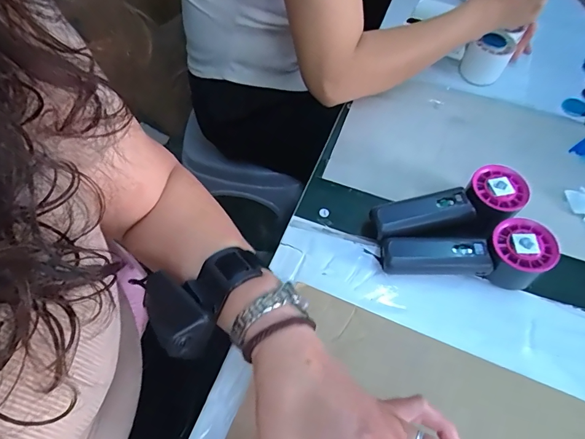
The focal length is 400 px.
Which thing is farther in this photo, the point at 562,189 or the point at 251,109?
the point at 251,109

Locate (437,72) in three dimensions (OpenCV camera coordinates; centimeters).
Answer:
(20.9, -21.2, 57.6)

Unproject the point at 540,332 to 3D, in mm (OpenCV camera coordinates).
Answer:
(242, 110, 390)

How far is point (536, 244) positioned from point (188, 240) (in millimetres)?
317

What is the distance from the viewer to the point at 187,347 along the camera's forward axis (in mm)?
266

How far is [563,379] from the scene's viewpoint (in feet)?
1.197

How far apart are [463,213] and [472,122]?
183mm

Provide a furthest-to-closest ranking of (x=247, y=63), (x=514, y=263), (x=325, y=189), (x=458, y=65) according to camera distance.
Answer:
(x=247, y=63) > (x=458, y=65) > (x=325, y=189) > (x=514, y=263)

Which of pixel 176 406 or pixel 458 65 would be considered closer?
pixel 176 406

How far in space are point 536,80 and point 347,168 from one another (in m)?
0.325

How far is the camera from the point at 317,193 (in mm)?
462

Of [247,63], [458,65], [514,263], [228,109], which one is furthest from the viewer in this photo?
[228,109]

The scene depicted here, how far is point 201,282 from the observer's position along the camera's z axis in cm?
29.6

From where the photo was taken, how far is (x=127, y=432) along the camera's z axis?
0.326 metres

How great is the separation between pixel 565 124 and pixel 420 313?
1.177 ft

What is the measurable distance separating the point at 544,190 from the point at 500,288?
0.507ft

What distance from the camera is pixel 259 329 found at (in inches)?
10.52

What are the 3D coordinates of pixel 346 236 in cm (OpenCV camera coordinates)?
(5.8, 1.8, 43.4)

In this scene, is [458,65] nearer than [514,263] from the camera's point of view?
No

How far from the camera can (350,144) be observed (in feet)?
1.650

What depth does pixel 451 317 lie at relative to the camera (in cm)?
39.1

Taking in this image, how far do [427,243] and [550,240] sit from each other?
0.111 m

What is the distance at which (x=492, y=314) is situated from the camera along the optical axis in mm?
397
